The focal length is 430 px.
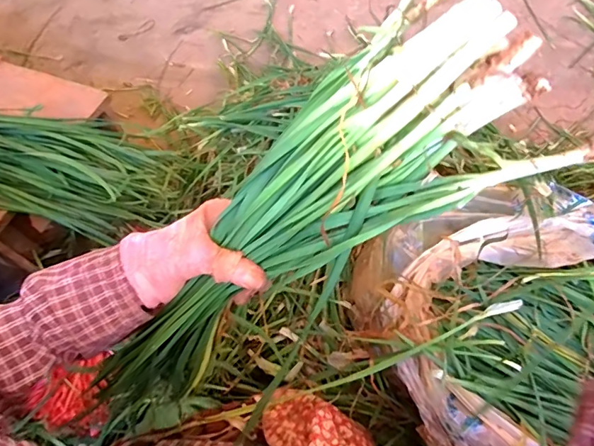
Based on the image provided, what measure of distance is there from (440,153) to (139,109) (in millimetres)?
958

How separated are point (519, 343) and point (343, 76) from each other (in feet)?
1.542

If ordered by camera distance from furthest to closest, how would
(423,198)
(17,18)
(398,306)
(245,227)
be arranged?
(17,18) → (398,306) → (245,227) → (423,198)

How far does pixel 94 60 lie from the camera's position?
1.191 meters

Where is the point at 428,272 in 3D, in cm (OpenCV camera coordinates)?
(16.7, 6.2, 54.3)

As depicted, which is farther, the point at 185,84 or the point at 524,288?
the point at 185,84

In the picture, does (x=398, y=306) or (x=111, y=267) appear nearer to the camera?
(x=111, y=267)

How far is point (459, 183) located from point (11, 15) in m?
1.474

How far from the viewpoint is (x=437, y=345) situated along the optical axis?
499 mm

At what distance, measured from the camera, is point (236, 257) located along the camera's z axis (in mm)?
341

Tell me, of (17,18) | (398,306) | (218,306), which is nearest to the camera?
(218,306)

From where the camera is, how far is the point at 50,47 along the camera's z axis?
1.227 metres

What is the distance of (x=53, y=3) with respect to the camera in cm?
128.2

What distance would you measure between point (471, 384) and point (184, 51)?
3.488 ft

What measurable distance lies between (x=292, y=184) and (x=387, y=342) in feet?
1.059

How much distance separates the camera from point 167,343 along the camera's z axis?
405mm

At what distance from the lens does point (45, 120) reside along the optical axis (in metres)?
0.726

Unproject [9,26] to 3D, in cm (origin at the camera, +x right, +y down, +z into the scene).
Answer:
(-81.1, -55.7, 125.0)

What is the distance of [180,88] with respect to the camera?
112.7cm

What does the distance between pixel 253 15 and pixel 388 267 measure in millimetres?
955

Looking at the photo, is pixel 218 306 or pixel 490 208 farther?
pixel 490 208

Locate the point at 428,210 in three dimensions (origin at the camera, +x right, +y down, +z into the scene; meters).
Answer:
(0.090, -0.009, 0.290)

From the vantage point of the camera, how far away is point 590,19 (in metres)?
1.180
